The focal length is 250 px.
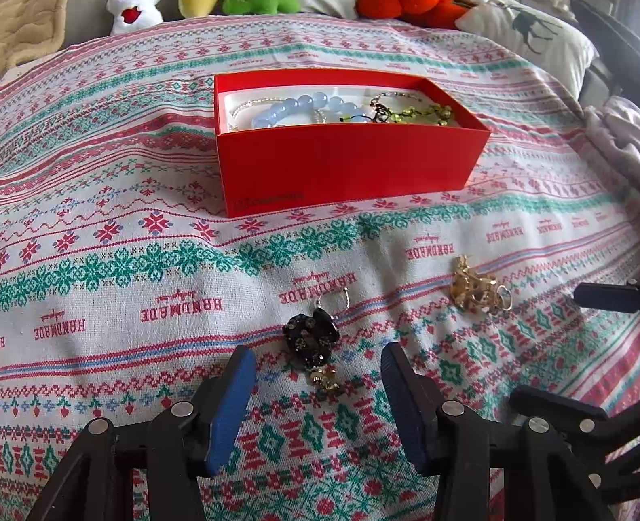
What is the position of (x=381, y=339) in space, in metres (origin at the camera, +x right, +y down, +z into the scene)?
(0.029, 0.038, 0.137)

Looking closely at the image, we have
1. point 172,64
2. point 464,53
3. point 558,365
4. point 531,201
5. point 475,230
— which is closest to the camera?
point 558,365

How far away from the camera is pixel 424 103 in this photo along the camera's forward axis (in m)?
0.217

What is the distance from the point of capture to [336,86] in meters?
0.209

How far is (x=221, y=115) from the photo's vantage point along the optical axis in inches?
6.24

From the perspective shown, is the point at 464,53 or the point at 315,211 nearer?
the point at 315,211

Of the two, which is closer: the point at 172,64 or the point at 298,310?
the point at 298,310

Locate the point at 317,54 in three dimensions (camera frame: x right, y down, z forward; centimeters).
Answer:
(-0.4, -27.2, 32.4)

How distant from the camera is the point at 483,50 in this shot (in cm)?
39.2

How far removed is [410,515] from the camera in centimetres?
8.2

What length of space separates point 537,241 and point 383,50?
36.3 centimetres

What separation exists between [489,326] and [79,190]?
0.272 metres

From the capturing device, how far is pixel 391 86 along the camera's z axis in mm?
221

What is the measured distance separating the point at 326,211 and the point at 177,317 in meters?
0.106

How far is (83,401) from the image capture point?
94mm

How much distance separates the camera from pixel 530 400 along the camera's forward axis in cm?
10.6

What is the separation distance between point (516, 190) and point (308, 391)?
0.233 metres
